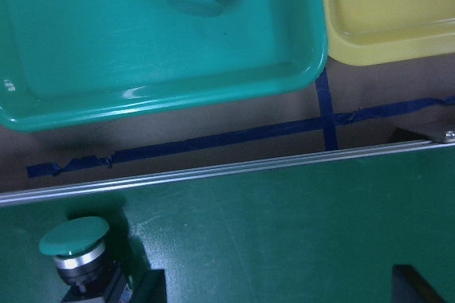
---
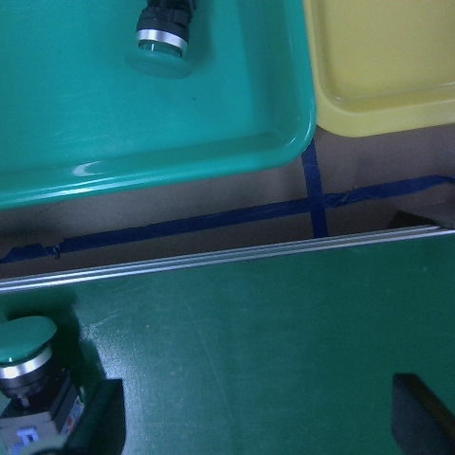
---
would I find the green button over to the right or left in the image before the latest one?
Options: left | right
left
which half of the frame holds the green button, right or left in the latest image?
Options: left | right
left
